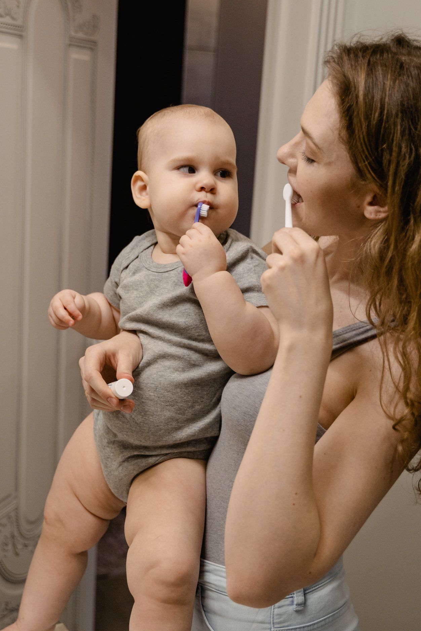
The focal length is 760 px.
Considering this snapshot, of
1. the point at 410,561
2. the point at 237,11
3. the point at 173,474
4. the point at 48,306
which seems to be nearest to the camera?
the point at 173,474

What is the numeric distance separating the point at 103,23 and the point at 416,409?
1.49m

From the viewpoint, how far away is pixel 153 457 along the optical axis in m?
1.14

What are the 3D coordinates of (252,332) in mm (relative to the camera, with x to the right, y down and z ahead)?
(54, 23, 989)

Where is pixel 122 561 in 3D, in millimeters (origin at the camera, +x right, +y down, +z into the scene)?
(-368, 1032, 3127)

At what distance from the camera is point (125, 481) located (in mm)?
1165

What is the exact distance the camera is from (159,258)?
120 centimetres

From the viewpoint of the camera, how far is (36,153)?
186 centimetres

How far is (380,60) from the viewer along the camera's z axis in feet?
3.20

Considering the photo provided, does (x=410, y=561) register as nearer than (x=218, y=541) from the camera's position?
No

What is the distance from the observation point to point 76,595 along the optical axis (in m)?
2.17

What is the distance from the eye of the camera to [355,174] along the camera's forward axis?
99cm

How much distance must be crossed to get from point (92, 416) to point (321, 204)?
0.55 meters

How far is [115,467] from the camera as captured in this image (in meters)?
1.16

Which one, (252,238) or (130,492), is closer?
(130,492)

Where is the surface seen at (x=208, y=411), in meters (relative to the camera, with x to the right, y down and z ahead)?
(0.00, 0.14, 1.13)

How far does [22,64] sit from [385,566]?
1441 millimetres

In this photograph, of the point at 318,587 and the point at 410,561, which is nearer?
the point at 318,587

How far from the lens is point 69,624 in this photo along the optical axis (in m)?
2.16

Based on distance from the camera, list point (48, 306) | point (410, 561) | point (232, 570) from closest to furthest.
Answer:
point (232, 570)
point (410, 561)
point (48, 306)

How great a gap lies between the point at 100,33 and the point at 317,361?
1435mm

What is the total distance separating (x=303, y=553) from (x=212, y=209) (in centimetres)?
51

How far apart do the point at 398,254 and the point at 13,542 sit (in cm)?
144
